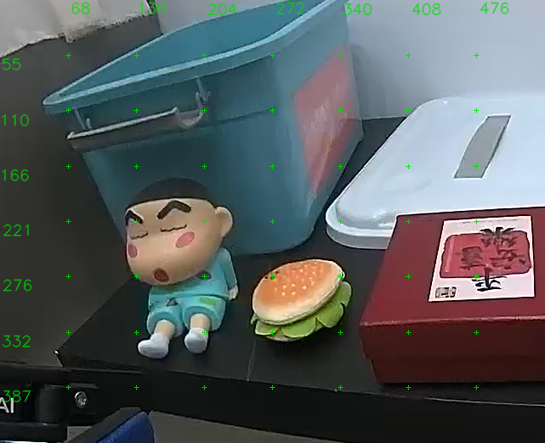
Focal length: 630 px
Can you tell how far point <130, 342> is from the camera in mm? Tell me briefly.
Approximately 410mm.
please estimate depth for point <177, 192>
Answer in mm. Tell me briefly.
About 393mm.
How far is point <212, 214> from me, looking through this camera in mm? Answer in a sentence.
It's roughly 398mm from the lens.
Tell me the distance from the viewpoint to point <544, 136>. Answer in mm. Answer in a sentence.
I'd estimate 481mm.
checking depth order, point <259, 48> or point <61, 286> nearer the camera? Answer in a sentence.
That would be point <259, 48>.
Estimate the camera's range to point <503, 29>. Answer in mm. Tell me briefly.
Close to 573mm.
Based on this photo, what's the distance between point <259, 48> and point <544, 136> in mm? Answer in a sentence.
I get 253mm.
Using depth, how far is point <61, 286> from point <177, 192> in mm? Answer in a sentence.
It's about 166mm.
